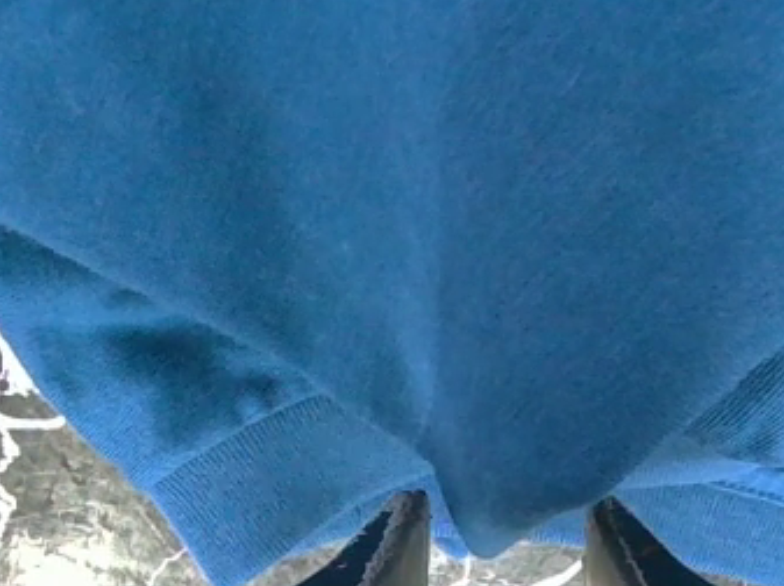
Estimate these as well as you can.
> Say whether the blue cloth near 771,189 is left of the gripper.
no
